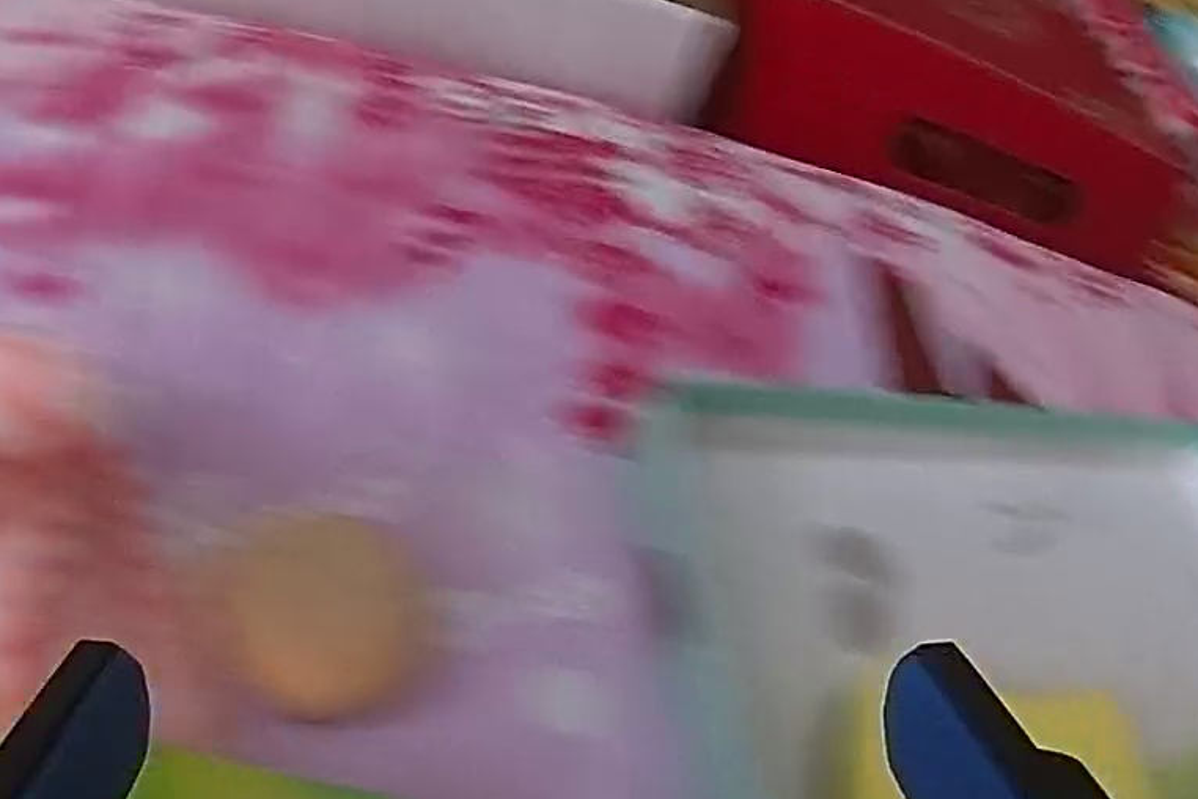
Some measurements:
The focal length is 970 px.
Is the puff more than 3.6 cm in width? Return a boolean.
true
